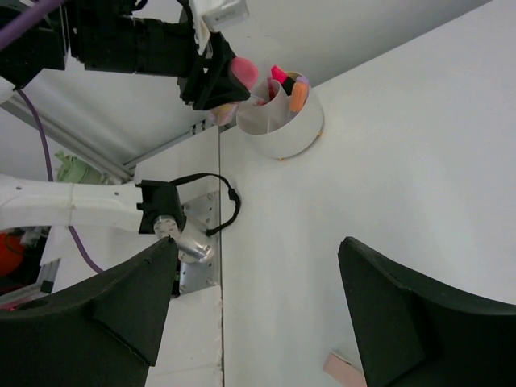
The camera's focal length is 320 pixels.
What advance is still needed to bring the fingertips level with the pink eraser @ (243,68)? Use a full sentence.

Along the gripper's pointing direction, the pink eraser @ (243,68) lies ahead of the fingertips by 32.0 centimeters.

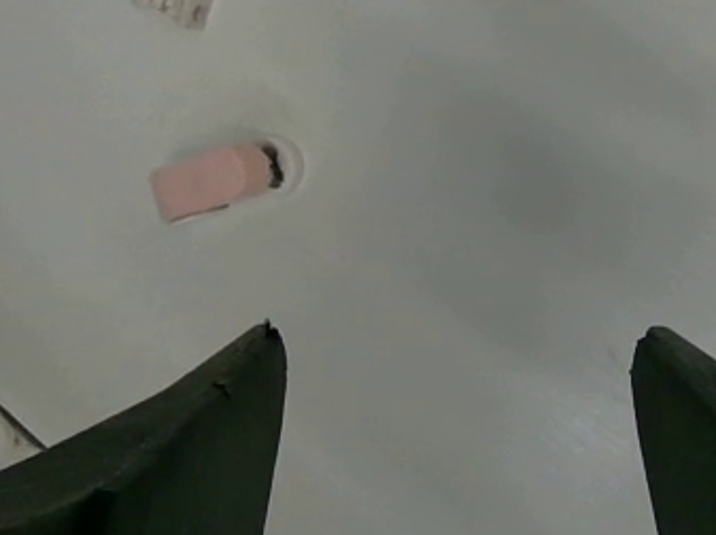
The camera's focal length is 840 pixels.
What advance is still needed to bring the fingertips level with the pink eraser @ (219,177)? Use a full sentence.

Along the gripper's pointing direction, the pink eraser @ (219,177) lies ahead of the fingertips by 15.7 centimeters.

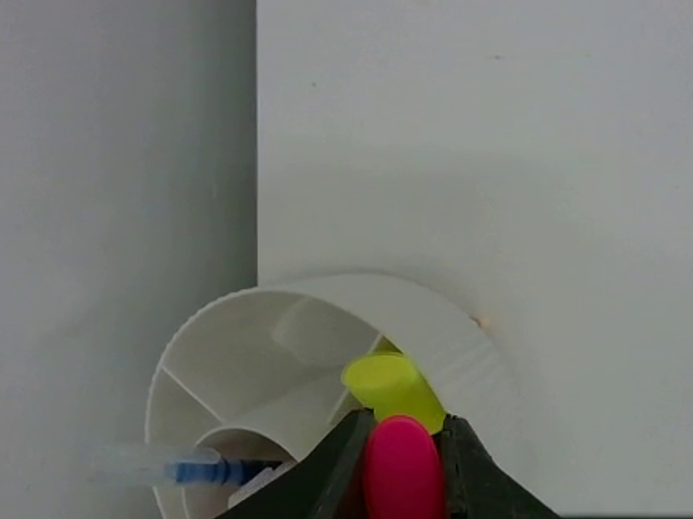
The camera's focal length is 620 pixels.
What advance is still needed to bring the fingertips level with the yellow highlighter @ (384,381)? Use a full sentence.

Along the gripper's pointing direction, the yellow highlighter @ (384,381) lies ahead of the fingertips by 3.6 centimeters.

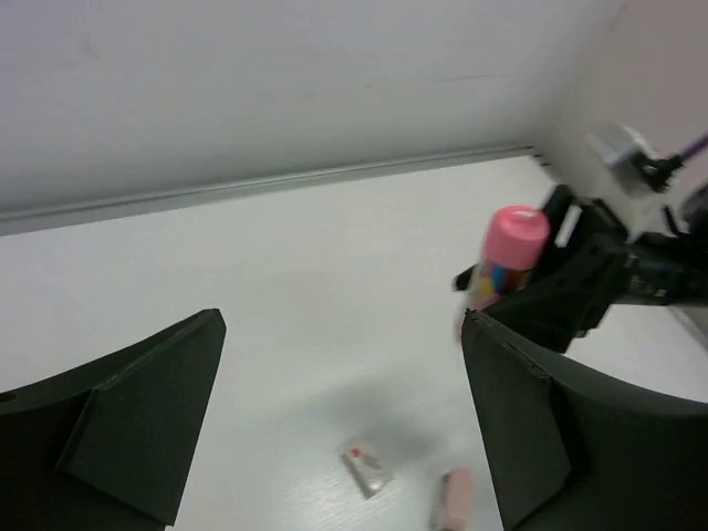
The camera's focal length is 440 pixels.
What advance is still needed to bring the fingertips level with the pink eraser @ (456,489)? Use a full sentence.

Along the gripper's pointing direction, the pink eraser @ (456,489) lies ahead of the fingertips by 3.2 centimeters.

